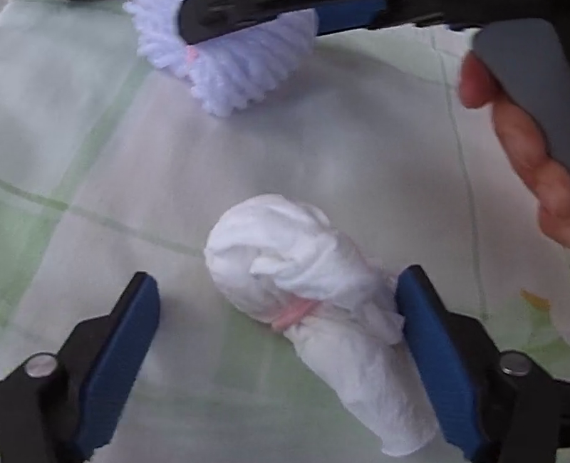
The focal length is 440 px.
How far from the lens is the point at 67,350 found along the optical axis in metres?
0.08

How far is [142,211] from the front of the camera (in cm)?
14.1

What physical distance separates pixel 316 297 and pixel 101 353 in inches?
2.10

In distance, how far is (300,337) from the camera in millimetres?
114

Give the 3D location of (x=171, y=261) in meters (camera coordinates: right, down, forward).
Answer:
(-0.035, 0.010, 0.134)

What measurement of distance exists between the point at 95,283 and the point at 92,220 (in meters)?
0.02

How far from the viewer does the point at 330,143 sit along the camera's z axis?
17.4cm

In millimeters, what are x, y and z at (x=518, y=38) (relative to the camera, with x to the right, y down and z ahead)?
(62, -49, 95)

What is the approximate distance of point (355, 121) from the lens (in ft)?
0.60

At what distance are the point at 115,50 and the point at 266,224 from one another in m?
0.14

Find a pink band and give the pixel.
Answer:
[291, 313]

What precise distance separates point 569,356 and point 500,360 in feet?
0.30

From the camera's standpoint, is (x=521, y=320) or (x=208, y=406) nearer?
(x=208, y=406)

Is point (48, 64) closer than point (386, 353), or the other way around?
point (386, 353)

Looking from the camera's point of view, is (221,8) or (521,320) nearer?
(221,8)

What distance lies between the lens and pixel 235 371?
0.391ft

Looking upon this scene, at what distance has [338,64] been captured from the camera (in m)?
0.21

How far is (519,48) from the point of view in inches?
3.79
